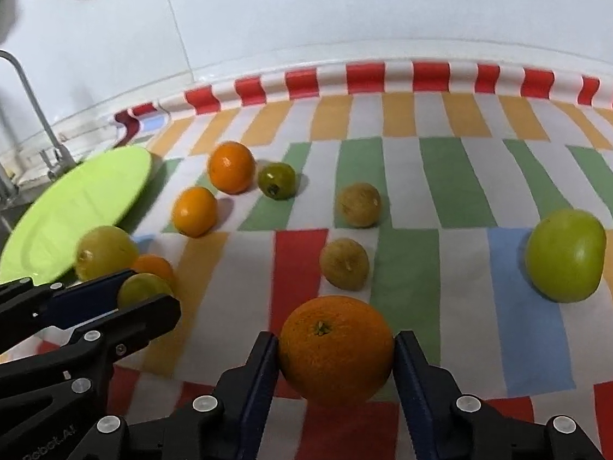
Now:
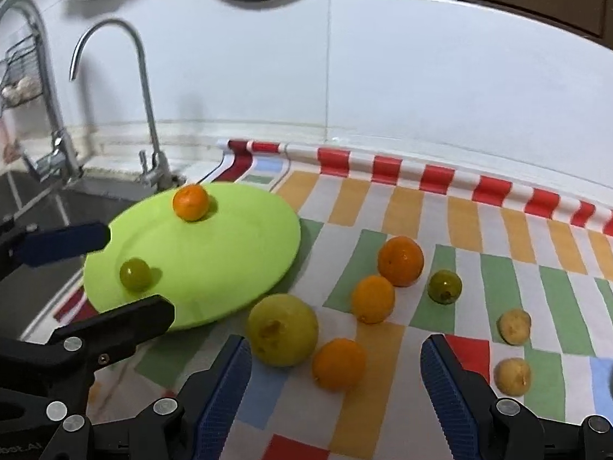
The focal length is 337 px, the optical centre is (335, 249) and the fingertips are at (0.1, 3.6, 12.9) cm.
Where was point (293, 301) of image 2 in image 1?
[104, 230]
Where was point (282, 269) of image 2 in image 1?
[123, 209]
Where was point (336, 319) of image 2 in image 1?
[166, 241]
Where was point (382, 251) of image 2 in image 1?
[209, 163]
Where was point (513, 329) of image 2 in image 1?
[347, 206]
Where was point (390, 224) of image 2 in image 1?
[247, 139]
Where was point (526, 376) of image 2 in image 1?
[351, 259]
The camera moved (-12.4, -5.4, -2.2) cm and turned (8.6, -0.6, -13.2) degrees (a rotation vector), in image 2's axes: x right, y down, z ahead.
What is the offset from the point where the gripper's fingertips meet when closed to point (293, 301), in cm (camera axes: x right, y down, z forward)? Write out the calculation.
In image 1: (104, 230)
Lens distortion: too large to triangulate
Estimated depth: about 21.4 cm
Right of the camera = (x - centre x) * depth / focal length = (293 - 335) * 21.4 / 337 = -2.7 cm
Down from the camera = (y - centre y) * depth / focal length = (301 - 249) * 21.4 / 337 = 3.3 cm
Offset = (right, down, depth) - fingertips = (-2.7, 3.3, 21.4) - (0.1, 3.6, 12.9) = (-2.8, -0.3, 8.5) cm
Would the fingertips close on that exact spot? no
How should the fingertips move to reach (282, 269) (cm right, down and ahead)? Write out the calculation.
In image 1: (123, 209)
Lens distortion: too large to triangulate
Estimated depth: about 27.2 cm
Right of the camera = (x - centre x) * depth / focal length = (282 - 335) * 27.2 / 337 = -4.3 cm
Down from the camera = (y - centre y) * depth / focal length = (269 - 249) * 27.2 / 337 = 1.6 cm
Offset = (right, down, depth) - fingertips = (-4.3, 1.6, 27.2) - (0.1, 3.6, 12.9) = (-4.4, -2.0, 14.3) cm
Would the fingertips close on that exact spot? no
